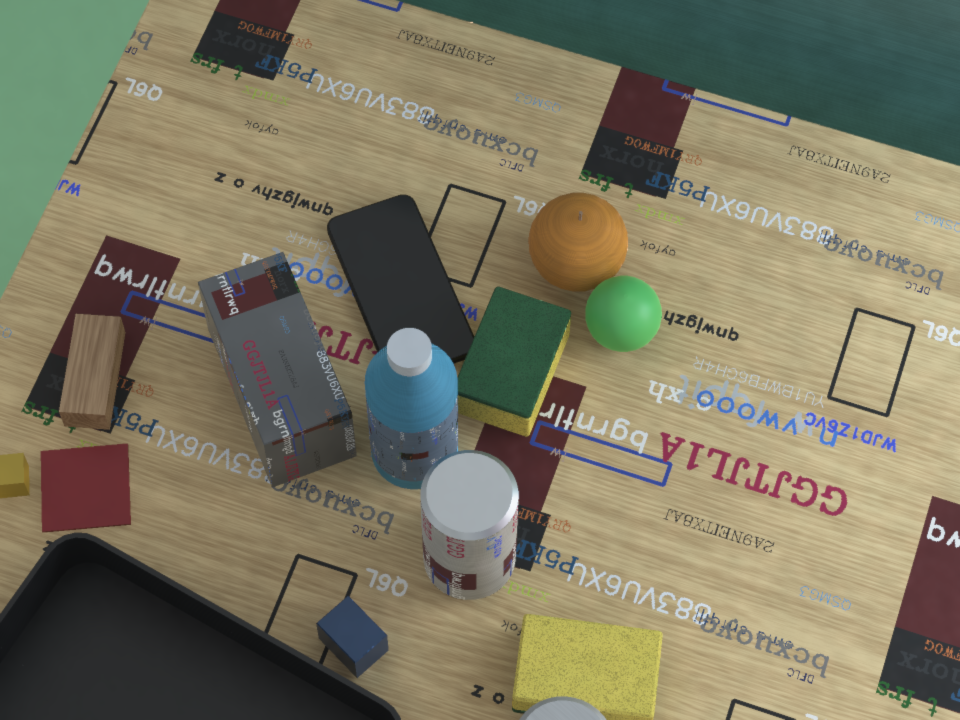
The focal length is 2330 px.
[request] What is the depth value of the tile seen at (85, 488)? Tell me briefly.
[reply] 5.5 ft, roughly.
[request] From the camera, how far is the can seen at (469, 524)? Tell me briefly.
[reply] Looks like 5.1 ft.
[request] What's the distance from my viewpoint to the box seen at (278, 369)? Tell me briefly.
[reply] It's about 5.4 ft away.
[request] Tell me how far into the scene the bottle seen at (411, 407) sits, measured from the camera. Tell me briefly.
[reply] Approximately 5.2 ft.
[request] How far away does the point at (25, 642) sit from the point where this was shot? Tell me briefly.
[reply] I'd say 5.4 ft.
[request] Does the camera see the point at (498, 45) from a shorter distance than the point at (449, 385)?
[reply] Nope
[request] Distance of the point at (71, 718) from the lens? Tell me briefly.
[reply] Somewhere near 5.3 ft.
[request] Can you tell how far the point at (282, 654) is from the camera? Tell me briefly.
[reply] About 5.2 ft.
